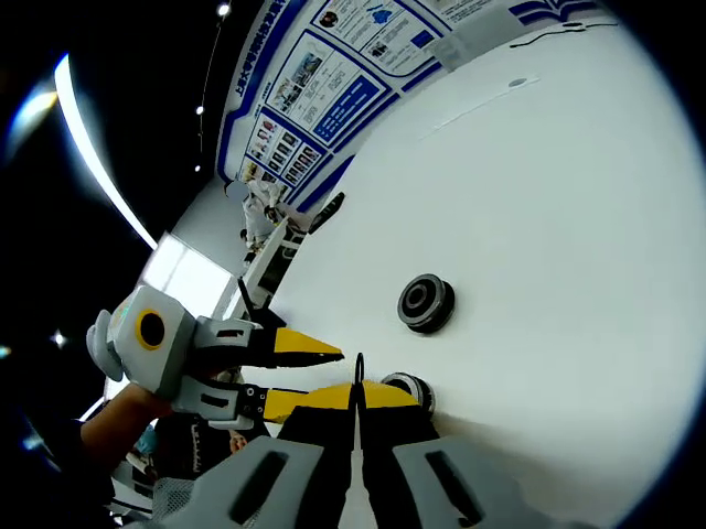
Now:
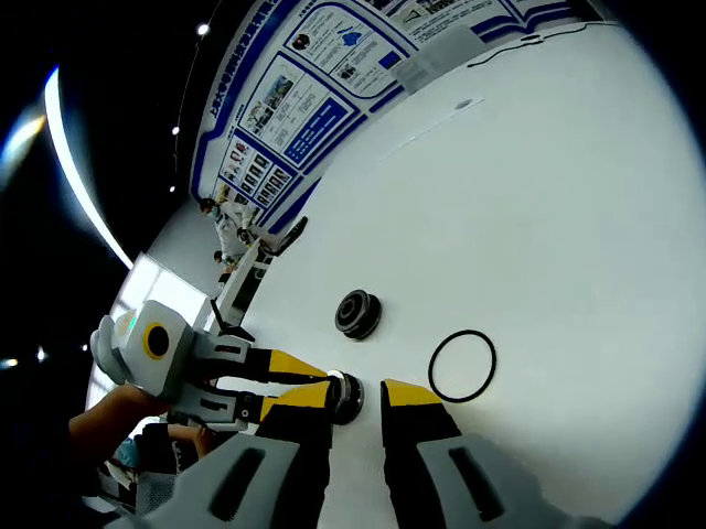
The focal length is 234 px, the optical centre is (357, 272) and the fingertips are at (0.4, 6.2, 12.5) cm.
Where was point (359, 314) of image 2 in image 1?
[432, 304]
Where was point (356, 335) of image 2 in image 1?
[425, 329]
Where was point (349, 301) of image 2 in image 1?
[417, 287]
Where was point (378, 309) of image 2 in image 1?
[453, 298]
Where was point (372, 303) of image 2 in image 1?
[447, 291]
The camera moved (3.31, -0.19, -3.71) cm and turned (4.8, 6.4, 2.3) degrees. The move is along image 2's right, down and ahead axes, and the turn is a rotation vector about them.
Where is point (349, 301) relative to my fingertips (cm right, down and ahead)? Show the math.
In image 1: (417, 287)
Lens distortion: small
Corrected for the turn = (417, 287) rotated by (-4.8, -6.4, -2.3) degrees = (391, 304)
Parallax in x = 391 − 349 = 42 px
Pixels from centre = 391 − 357 = 34 px
Depth = (focal length × move right − pixels from centre × move ahead) / parallax = (234 × 3.31 − 34 × (-3.71)) / 42 = (774.54 − (-126.14)) / 42 = 900.68 / 42 = 21.4 cm
Right of the camera = (x − centre x) × depth / focal length = (349 − 357) × 21.4 / 234 = -0.7 cm
Down from the camera = (y − centre y) × depth / focal length = (301 − 272) × 21.4 / 234 = 2.7 cm
Offset = (right, down, depth) − fingertips = (-0.7, 2.7, 21.4) − (0.4, 6.2, 12.5) = (-1.1, -3.5, 8.9) cm
Would the fingertips close on that exact spot? no
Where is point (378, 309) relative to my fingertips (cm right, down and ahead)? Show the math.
In image 1: (453, 298)
Lens distortion: too large to triangulate
Estimated depth ≈ 19.6 cm
Right of the camera = (x − centre x) × depth / focal length = (378 − 357) × 19.6 / 234 = 1.8 cm
Down from the camera = (y − centre y) × depth / focal length = (309 − 272) × 19.6 / 234 = 3.1 cm
Offset = (right, down, depth) − fingertips = (1.8, 3.1, 19.6) − (0.4, 6.2, 12.5) = (1.4, -3.1, 7.1) cm
Would the fingertips close on that exact spot? no
